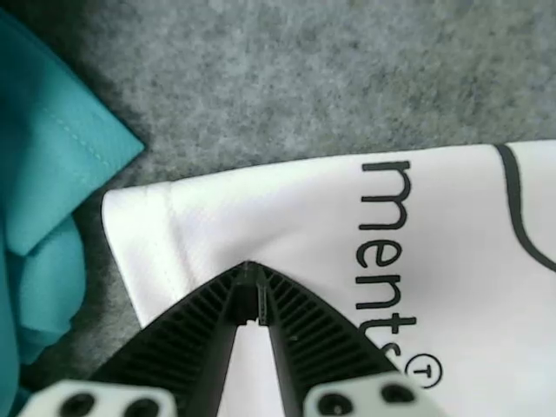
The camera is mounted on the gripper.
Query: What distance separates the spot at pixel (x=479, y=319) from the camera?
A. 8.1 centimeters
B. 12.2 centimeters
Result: B
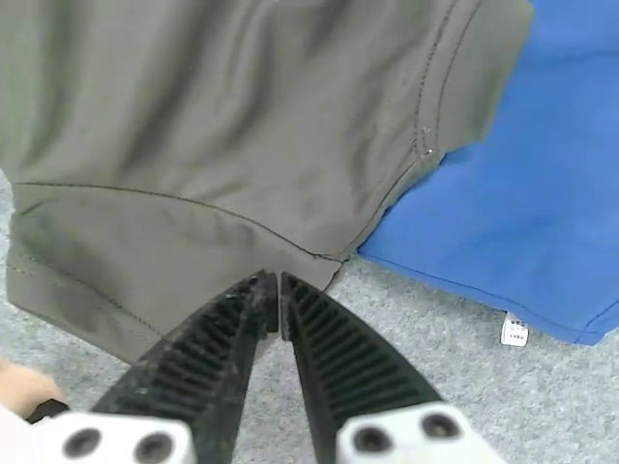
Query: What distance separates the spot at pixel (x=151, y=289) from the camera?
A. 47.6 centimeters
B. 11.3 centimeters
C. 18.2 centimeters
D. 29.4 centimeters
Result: C
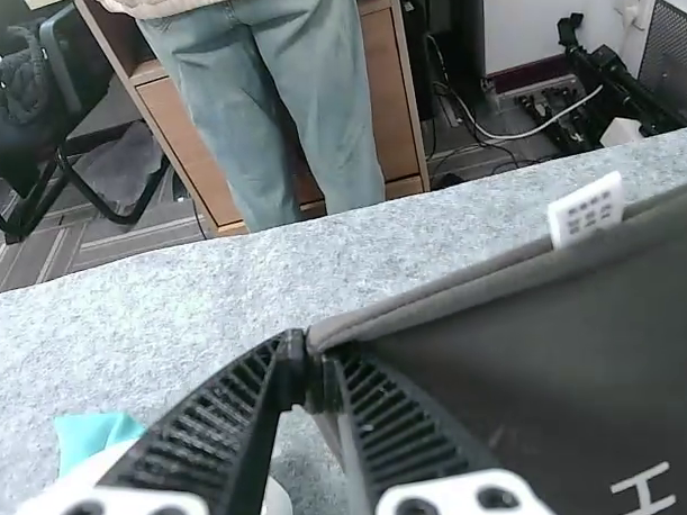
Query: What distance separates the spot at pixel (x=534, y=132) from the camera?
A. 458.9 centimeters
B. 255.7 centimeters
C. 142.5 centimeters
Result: C
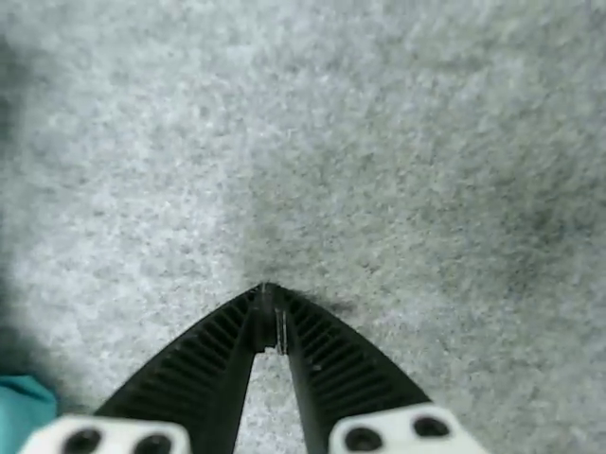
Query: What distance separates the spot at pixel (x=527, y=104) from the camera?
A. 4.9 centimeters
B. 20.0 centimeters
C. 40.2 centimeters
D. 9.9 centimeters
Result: D
